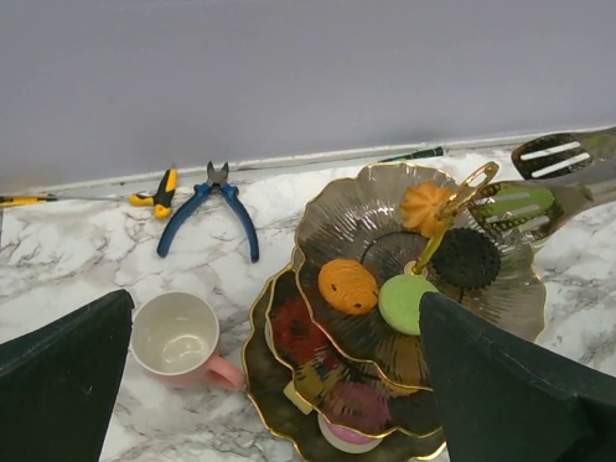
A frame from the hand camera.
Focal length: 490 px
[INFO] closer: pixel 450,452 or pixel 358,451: pixel 450,452
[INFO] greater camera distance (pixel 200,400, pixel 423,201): pixel 200,400
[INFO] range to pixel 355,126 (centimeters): 66.5
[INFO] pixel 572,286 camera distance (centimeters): 62.6
